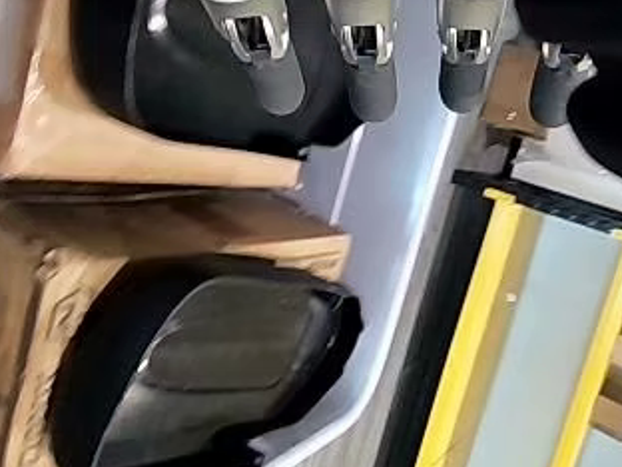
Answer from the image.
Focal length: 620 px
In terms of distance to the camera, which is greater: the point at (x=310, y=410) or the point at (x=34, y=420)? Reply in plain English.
Looking at the point at (x=310, y=410) and the point at (x=34, y=420), the one further back is the point at (x=310, y=410).

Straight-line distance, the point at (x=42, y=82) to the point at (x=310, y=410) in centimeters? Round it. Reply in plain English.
Straight-line distance, the point at (x=42, y=82) to the point at (x=310, y=410): 30 cm.

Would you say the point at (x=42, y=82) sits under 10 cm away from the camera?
No

